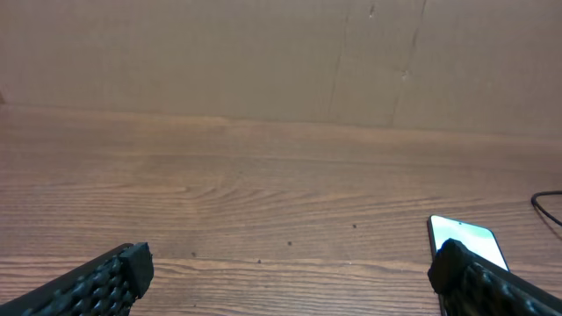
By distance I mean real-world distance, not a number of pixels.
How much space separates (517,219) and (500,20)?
0.40 metres

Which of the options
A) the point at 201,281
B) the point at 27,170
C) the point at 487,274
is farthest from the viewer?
the point at 27,170

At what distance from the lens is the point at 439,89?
0.61m

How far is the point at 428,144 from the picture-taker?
588 mm

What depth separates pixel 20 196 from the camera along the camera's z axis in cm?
35.0

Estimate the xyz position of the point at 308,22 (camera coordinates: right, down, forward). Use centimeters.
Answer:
(5.1, -26.0, 54.0)

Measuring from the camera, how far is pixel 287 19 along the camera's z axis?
0.54 meters

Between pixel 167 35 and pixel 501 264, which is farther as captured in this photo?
pixel 167 35

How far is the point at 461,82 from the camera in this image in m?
0.61

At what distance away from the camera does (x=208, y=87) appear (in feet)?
1.93

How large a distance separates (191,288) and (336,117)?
0.47 meters

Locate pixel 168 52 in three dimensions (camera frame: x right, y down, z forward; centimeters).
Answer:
(-22.1, -20.9, 55.3)

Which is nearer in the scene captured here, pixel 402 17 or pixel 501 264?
pixel 501 264

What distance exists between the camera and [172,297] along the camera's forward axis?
255 mm

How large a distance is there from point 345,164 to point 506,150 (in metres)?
0.38

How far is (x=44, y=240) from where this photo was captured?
0.967 feet

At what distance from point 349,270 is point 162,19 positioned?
1.729 ft
